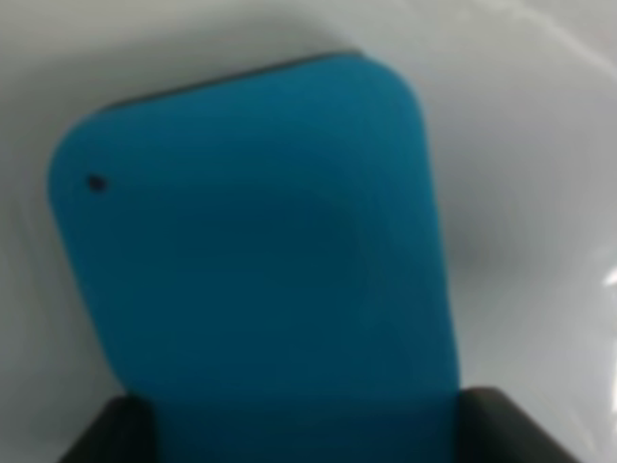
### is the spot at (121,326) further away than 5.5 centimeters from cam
yes

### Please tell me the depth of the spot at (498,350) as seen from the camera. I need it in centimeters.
13.2

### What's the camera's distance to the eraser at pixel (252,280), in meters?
0.115

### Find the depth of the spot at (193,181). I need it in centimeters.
11.2

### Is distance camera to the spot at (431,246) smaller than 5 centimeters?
no

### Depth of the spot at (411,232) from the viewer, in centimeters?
11.6

